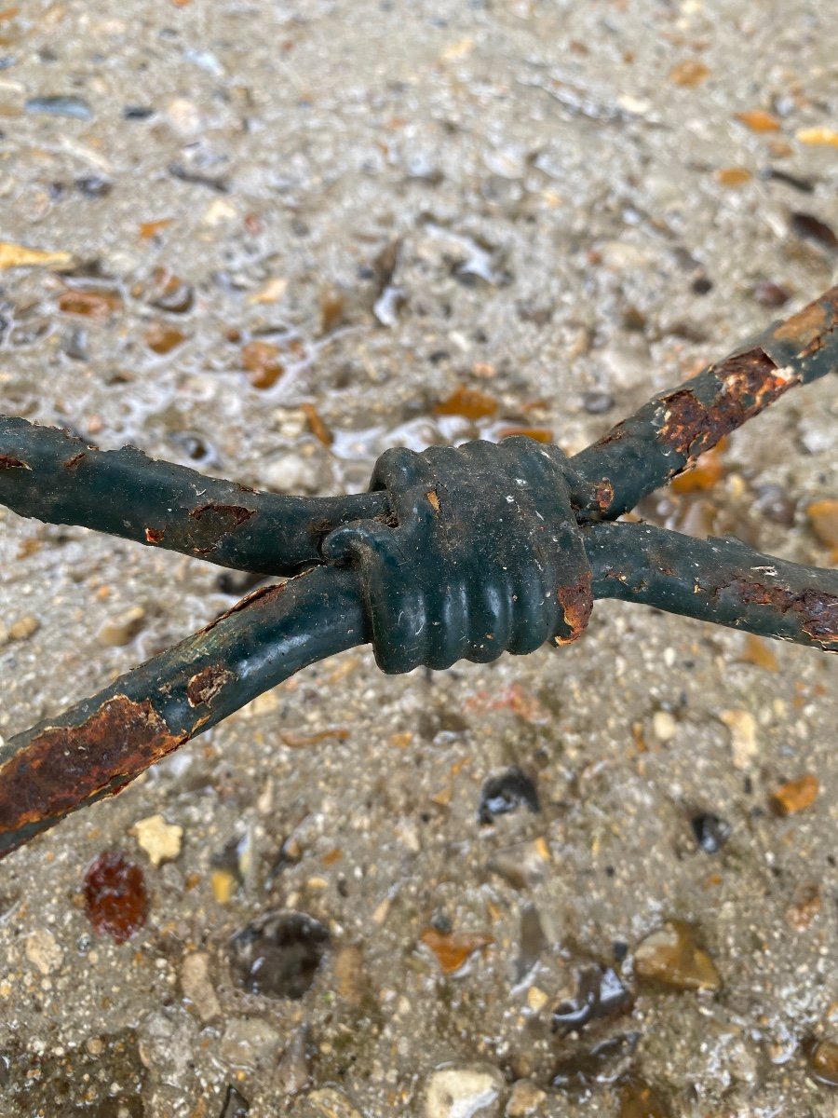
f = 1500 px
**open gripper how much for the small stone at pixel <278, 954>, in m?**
Approximately 0.023 metres.

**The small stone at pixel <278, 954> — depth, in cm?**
Approximately 38.8 centimetres.

